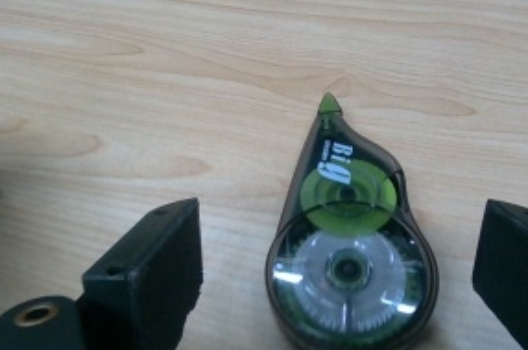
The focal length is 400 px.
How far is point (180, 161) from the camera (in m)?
0.161
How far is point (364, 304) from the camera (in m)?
0.109
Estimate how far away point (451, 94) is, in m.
0.173
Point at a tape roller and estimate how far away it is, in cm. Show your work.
Location: (351, 268)
Edge pixels: (283, 213), (435, 261)
Size in the image = sqrt((435 - 283)^2 + (261 - 213)^2) = 159 px
Physical size: about 4.8 cm
Depth = focal length * physical size / size in the image = 400 * 4.8 / 159 = 12.1 cm
